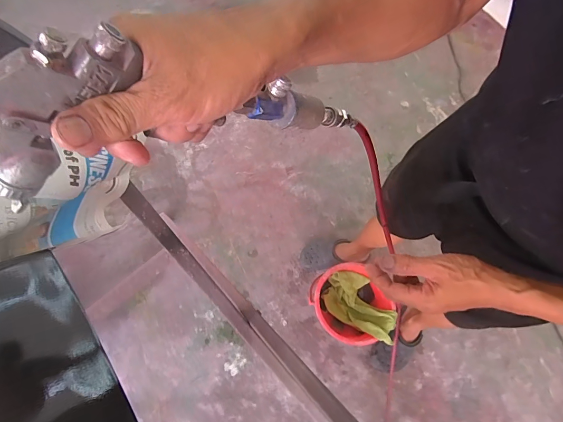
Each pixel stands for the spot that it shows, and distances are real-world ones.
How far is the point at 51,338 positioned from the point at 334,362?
986 millimetres

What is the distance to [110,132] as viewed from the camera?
7.03 inches

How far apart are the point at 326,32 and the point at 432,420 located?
52.12 inches

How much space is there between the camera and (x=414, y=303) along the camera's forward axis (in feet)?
1.325

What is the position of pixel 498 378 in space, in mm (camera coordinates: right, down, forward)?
(779, 605, 1222)

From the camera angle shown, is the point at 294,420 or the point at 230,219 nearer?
the point at 294,420

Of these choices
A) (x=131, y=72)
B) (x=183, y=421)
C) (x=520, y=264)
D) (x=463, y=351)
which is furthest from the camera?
(x=463, y=351)

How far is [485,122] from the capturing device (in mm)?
348

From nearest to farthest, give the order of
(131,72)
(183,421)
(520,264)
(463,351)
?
(131,72) < (520,264) < (183,421) < (463,351)

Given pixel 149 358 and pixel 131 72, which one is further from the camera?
pixel 149 358

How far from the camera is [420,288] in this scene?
40.7 cm

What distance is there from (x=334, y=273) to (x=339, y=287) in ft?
0.200

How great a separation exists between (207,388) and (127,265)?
545 millimetres

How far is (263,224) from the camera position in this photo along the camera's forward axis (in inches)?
53.05

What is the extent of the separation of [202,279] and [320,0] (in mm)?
452

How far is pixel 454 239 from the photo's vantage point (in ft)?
1.999

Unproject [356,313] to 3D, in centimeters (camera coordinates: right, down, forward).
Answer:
(24.6, 34.0, 109.1)

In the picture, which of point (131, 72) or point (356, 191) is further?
point (356, 191)

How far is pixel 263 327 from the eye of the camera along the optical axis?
0.607 m

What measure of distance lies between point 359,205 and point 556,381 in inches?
36.55

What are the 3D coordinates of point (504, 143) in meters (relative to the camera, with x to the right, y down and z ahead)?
(0.215, -0.066, 0.329)

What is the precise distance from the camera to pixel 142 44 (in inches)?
6.92

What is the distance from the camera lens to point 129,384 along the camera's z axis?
1.156 m
